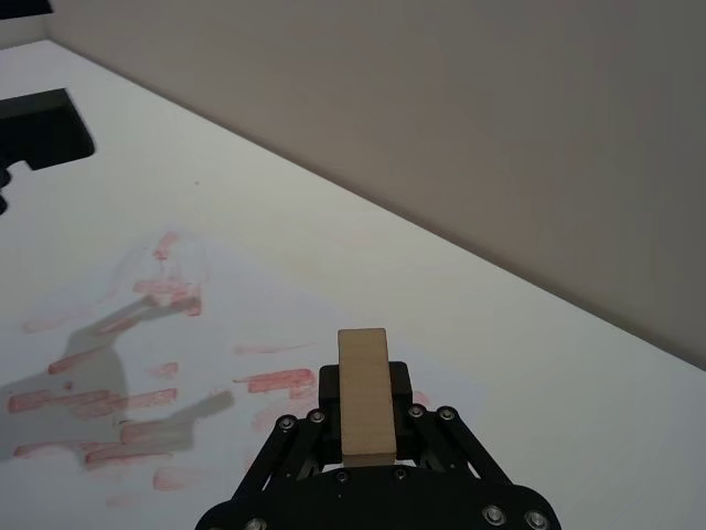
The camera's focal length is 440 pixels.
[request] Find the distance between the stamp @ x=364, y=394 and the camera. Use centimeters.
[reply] 14.4 cm
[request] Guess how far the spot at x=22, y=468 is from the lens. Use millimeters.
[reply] 238 mm
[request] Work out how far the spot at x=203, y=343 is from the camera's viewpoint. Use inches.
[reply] 11.6 in
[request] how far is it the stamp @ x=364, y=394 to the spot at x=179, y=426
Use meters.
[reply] 0.164 m
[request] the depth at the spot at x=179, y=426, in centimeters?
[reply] 25.6 cm
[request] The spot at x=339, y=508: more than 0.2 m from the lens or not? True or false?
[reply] false
